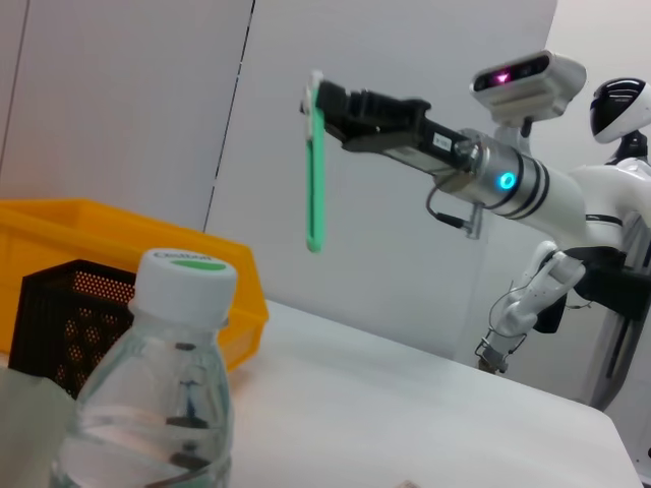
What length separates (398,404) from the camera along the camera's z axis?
61.9cm

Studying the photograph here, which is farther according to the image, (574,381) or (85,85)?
(574,381)

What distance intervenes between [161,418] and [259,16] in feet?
2.586

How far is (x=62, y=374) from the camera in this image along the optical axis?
0.381 meters

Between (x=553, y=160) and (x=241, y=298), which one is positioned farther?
(x=553, y=160)

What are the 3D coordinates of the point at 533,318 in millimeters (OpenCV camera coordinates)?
(673, 225, 1955)

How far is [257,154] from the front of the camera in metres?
0.901

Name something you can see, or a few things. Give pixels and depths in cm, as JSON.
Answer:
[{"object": "pen holder", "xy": [70, 314], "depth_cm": 37.3}]

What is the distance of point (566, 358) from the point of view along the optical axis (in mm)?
2525

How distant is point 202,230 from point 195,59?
0.260 m

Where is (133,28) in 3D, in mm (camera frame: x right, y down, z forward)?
(-192, -228, 652)

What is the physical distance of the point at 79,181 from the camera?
64.0 centimetres

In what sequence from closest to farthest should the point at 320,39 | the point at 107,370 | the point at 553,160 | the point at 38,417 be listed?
the point at 107,370 < the point at 38,417 < the point at 320,39 < the point at 553,160

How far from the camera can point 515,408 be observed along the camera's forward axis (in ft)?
2.280

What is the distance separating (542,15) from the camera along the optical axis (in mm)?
787

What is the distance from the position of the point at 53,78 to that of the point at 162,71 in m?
0.173

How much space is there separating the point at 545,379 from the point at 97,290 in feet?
7.975

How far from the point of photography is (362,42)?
2.775ft
